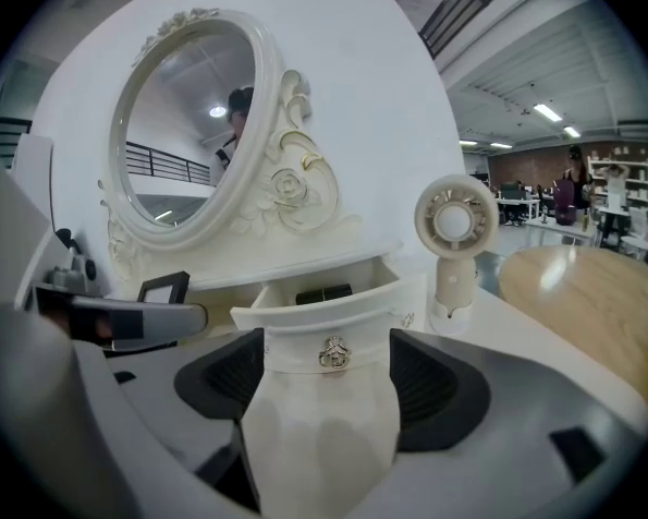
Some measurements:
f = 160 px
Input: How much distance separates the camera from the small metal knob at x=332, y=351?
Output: 13.6 centimeters
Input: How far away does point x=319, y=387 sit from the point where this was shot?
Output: 13.7 centimeters
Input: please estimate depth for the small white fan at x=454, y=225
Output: 11.2 centimeters
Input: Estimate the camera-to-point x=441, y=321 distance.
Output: 15.7 centimeters
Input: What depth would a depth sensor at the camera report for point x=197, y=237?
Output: 26.8 centimeters
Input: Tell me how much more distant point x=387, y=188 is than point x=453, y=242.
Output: 16.9 centimeters
